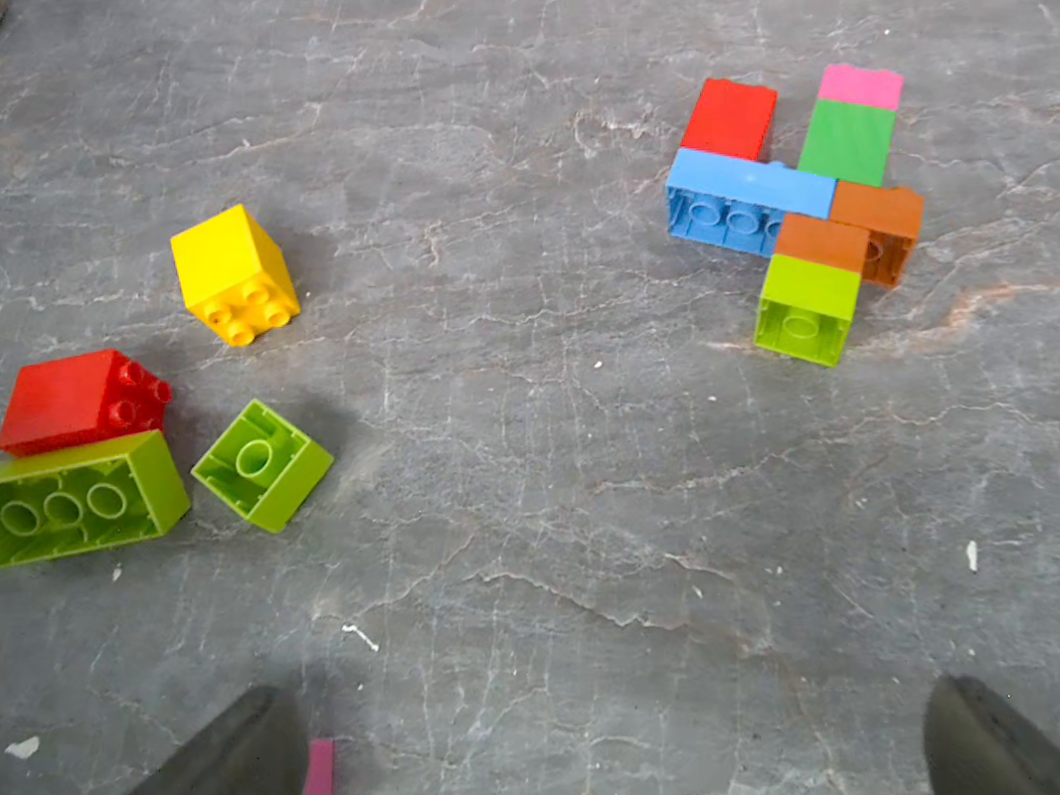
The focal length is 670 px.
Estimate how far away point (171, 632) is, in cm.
23.7
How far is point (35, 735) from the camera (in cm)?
22.6
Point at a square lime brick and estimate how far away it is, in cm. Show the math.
Pixel: (265, 463)
Endpoints: (222, 435), (304, 499)
Span in the image = sqrt((304 - 222)^2 + (499 - 435)^2) = 104 px
Actual span ≈ 3.9 cm
Depth = focal length * actual span / span in the image = 670 * 3.9 / 104 = 25.1 cm
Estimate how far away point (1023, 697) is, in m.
0.20
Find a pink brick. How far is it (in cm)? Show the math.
Pixel: (855, 85)
Endpoints: (822, 80), (900, 92)
Span in the image = sqrt((900 - 822)^2 + (92 - 80)^2) = 79 px
Actual span ≈ 3.1 cm
Depth = focal length * actual span / span in the image = 670 * 3.1 / 79 = 26.3 cm
